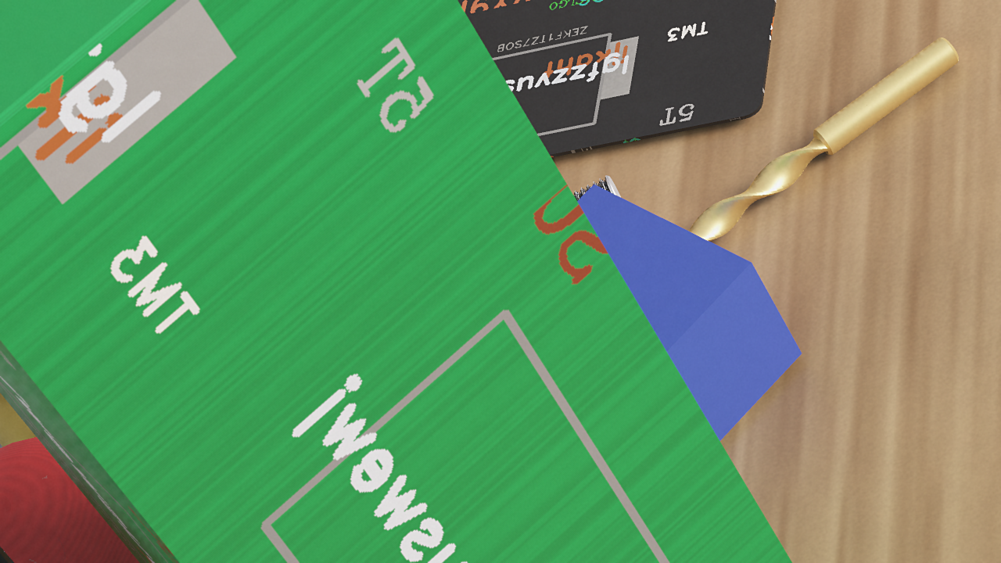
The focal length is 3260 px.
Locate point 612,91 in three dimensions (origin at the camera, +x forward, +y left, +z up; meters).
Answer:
(0.640, -0.022, 0.037)

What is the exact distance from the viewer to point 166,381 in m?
0.390

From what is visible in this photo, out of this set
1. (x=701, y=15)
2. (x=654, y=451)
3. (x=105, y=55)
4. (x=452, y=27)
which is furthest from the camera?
(x=701, y=15)

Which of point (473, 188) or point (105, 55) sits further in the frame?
point (473, 188)

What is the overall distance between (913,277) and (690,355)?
0.048 metres

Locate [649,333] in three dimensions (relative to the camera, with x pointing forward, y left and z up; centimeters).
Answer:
(43.1, -2.0, -0.7)

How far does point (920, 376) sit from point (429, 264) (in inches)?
6.92

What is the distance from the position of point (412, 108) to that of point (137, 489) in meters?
0.057

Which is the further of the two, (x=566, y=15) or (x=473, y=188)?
(x=566, y=15)

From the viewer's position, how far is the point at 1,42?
372 mm

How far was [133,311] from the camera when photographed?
38.3 centimetres

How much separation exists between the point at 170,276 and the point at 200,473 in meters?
0.028

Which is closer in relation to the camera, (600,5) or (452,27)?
(452,27)

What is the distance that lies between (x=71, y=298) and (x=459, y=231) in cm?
5.3

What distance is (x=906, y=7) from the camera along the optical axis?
2.045 ft

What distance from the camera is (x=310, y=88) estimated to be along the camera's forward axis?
15.09 inches

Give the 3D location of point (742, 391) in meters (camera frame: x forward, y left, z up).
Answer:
(0.566, -0.042, -0.019)

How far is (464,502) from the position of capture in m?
0.425

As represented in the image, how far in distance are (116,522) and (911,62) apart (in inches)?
8.05

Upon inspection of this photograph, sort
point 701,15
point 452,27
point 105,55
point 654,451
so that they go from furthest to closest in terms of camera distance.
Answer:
point 701,15, point 654,451, point 452,27, point 105,55

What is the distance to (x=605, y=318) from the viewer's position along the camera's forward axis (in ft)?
1.395

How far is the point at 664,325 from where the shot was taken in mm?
555

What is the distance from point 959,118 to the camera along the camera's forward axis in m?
0.597
